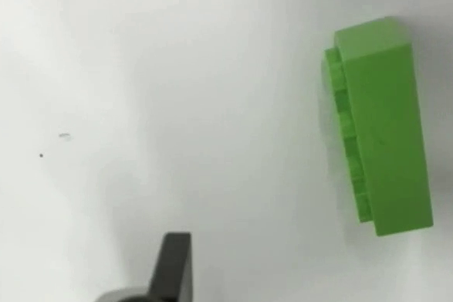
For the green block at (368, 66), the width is 0.024 m.
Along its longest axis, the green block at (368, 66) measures 0.068 m.
